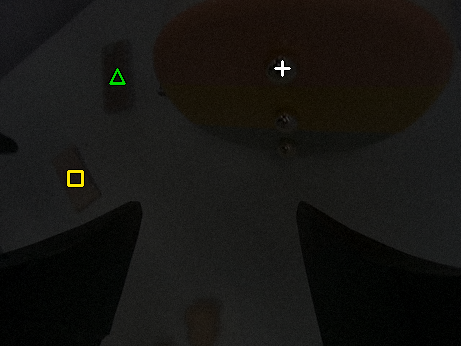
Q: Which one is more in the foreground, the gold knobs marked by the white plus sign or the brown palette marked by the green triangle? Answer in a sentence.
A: It looks like the gold knobs is nearer.
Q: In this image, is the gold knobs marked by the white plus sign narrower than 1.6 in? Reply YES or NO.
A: YES
